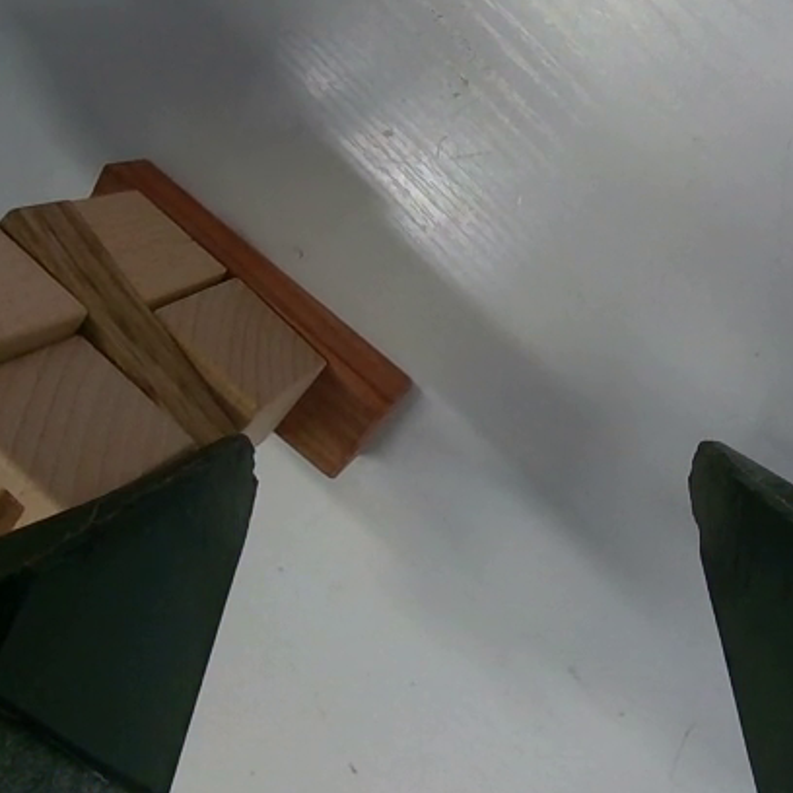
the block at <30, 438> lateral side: Left
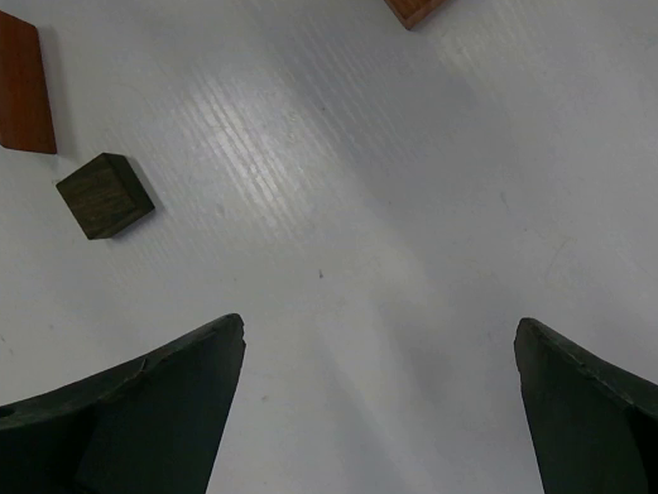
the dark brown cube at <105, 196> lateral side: Left
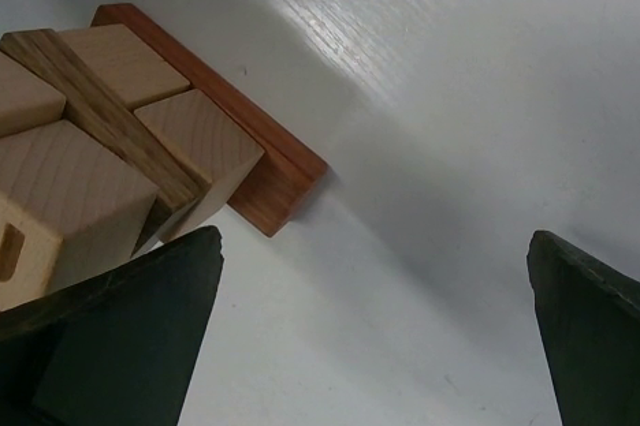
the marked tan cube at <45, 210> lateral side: Left
